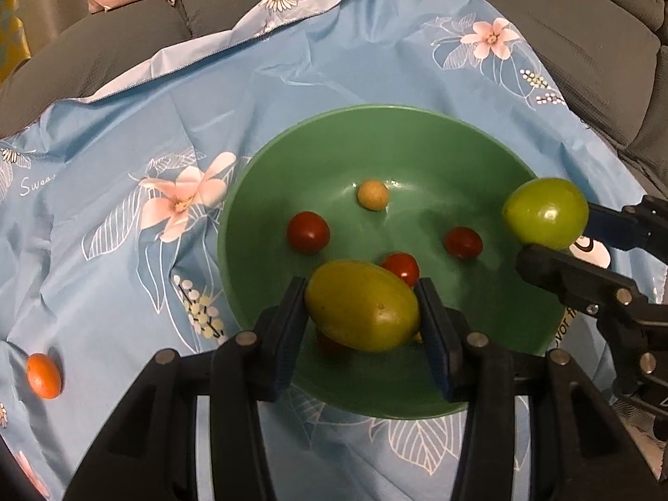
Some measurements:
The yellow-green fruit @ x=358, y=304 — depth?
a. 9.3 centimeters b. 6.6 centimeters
a
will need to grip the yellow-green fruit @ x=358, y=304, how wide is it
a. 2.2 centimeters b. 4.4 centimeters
b
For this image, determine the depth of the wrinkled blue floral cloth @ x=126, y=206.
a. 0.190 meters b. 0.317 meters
a
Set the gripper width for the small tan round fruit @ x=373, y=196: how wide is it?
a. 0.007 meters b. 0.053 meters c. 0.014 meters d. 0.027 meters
d
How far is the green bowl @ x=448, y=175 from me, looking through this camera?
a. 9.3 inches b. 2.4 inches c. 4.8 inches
a
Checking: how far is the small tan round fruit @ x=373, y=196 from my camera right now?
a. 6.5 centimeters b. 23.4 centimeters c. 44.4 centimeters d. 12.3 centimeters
b
